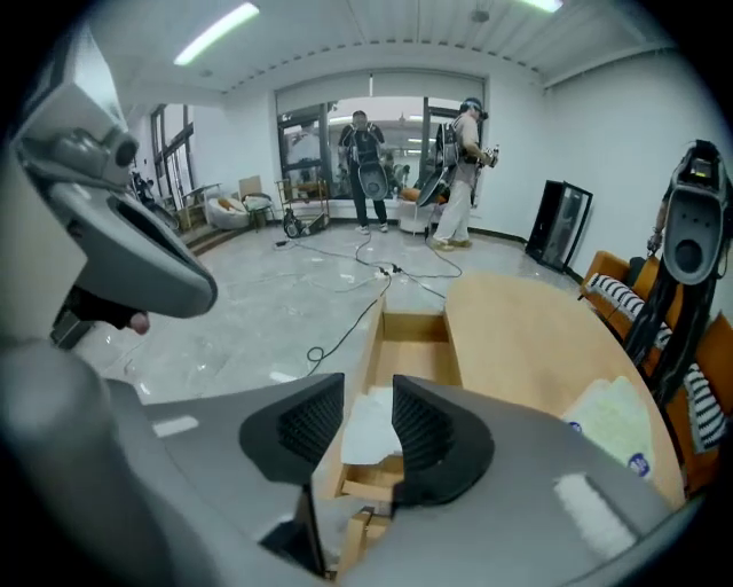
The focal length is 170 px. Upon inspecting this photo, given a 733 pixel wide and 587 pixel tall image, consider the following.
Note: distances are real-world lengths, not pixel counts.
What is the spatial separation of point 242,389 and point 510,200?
350.6cm

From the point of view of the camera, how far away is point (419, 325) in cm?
39.5

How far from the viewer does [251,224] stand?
2.750m

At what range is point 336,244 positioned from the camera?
187.4 cm

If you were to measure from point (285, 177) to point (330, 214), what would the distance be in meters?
1.171

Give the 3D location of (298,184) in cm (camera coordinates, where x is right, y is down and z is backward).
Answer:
(-124.1, -193.2, -262.6)

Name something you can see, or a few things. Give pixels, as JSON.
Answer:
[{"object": "pale pack", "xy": [613, 428]}]

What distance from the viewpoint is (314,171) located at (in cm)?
248.0

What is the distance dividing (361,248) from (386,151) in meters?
1.809

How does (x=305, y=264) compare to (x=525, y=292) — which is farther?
(x=305, y=264)

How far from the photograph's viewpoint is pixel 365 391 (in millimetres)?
249

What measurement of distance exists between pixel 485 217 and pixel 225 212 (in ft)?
13.862

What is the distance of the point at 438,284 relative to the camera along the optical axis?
121.3cm

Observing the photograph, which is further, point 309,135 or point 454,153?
point 309,135

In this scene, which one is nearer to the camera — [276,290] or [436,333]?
[436,333]

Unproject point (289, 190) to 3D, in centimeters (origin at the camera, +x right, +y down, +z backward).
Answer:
(-128.8, -166.5, -241.6)

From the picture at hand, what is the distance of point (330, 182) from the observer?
2.539 metres

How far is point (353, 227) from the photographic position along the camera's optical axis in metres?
2.461
